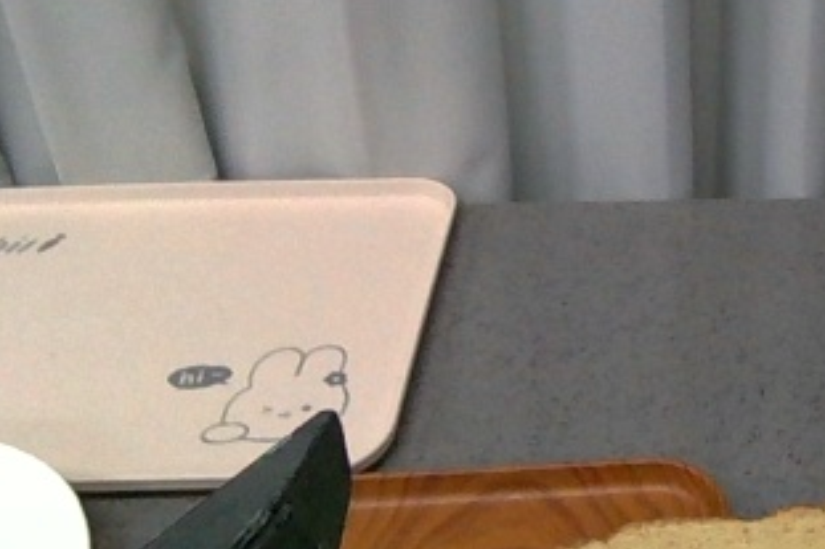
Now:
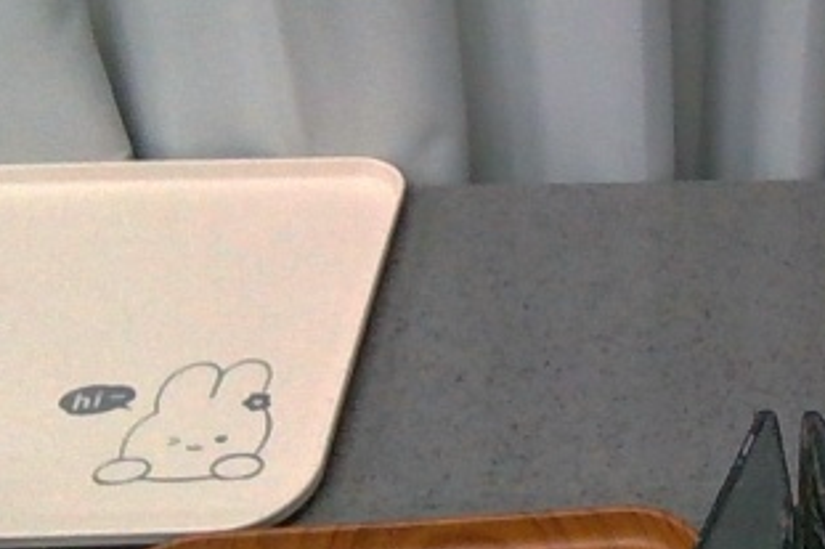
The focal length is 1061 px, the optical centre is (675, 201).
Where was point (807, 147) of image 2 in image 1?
[812, 168]
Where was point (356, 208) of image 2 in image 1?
[414, 221]
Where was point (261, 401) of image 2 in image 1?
[339, 379]
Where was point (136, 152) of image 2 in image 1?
[222, 173]
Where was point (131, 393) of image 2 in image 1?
[228, 372]
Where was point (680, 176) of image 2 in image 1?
[698, 195]
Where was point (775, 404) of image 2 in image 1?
[780, 382]
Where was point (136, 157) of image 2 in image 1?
[222, 178]
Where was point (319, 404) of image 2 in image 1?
[389, 380]
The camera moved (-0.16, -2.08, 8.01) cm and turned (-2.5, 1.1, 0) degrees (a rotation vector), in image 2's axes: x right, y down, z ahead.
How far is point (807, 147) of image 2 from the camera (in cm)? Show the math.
Match in image 1: (812, 168)
Lens distortion: small
Corrected for the turn = (812, 168) rotated by (2.5, -1.1, 0) degrees = (792, 122)
Parallax in y = 122 - 147 = -25 px
Pixels from centre = 122 - 201 = -79 px
Depth = (focal length * move down - pixels from centre * move ahead) / parallax = (1061 * (-2.08) - (-79) * 8.01) / (-25) = (-2206.88 - (-632.79)) / (-25) = -1574.09 / (-25) = 63.0 cm
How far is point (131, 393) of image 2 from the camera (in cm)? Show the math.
Match in image 1: (228, 372)
Lens distortion: small
Corrected for the turn = (228, 372) rotated by (2.5, -1.1, 0) degrees = (207, 326)
Parallax in x = 207 - 131 = 76 px
Pixels from centre = 207 - 675 = -468 px
Depth = (focal length * move right - pixels from centre * move ahead) / parallax = (1061 * (-0.16) - (-468) * 8.01) / 76 = (-169.76 - (-3748.68)) / 76 = 3578.92 / 76 = 47.1 cm
